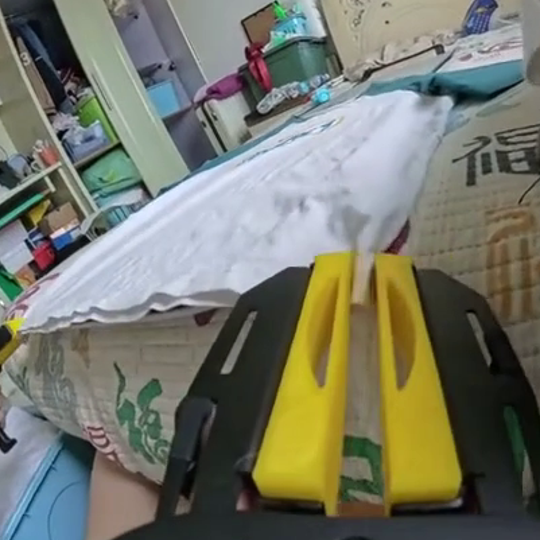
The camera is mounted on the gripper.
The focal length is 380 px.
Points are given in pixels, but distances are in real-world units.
Query: How much distance lies between point (189,140) and point (93,103), point to point?
Result: Around 3.9 feet, point to point.
Query: Looking at this photo, is point (189,140) or point (73,152) farther from where the picture was taken?
Result: I'd go with point (189,140).
Query: How far from the camera would you say point (377,65) is?
Result: It's 7.4 feet away.
